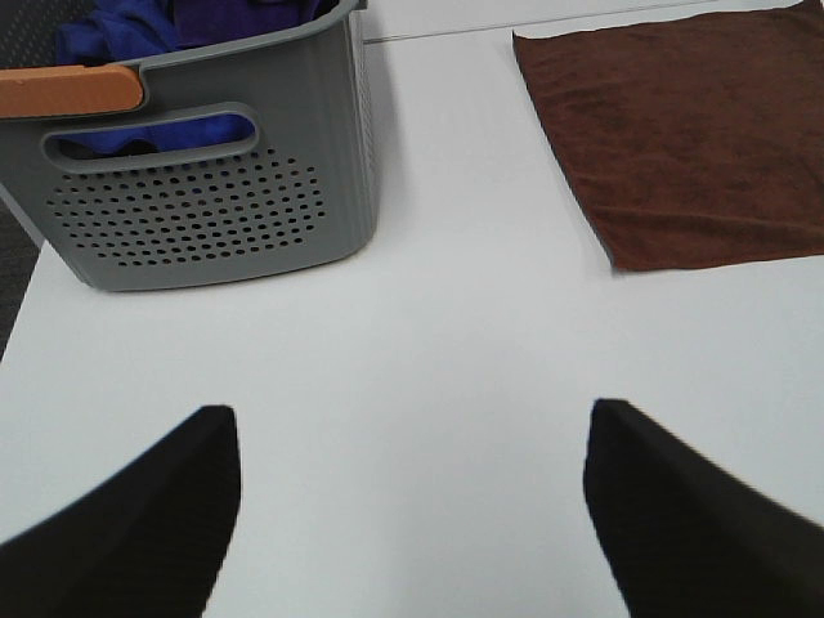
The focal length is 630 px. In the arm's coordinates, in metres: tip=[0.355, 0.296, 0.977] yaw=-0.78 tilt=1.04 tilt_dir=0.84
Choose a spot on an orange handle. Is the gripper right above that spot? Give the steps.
Orange handle: at (63, 92)
Where the gripper would land: below the picture
Error right in the picture ≈ -0.178 m
Error up in the picture ≈ 0.225 m
Picture right, in the arm's axes = (cos(yaw), sin(yaw)) = (cos(-0.78), sin(-0.78)) = (0.711, -0.703)
Picture up, in the arm's axes = (-sin(yaw), cos(yaw)) = (0.703, 0.711)
Move = error right × picture right + error up × picture up = -0.178 × (0.711, -0.703) + 0.225 × (0.703, 0.711) = (0.032, 0.285) m
New position = tip + move = (0.355, 0.296) + (0.032, 0.285) = (0.387, 0.581) m
Length of the move = √(0.032² + 0.285²) = 0.287 m
Lined up (within 0.02 m)? 0.287 ≥ 0.02, so no
